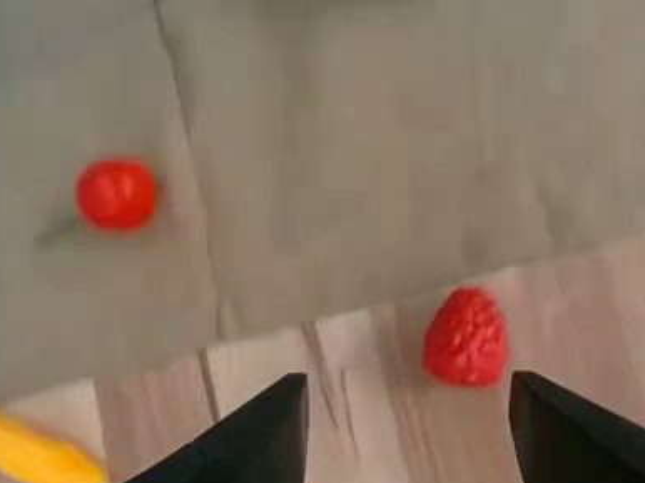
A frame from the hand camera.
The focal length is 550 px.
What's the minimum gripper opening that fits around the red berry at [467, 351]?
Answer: 0.8 in
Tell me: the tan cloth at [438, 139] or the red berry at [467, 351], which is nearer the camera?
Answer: the red berry
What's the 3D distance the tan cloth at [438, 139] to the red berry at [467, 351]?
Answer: 2.7 in
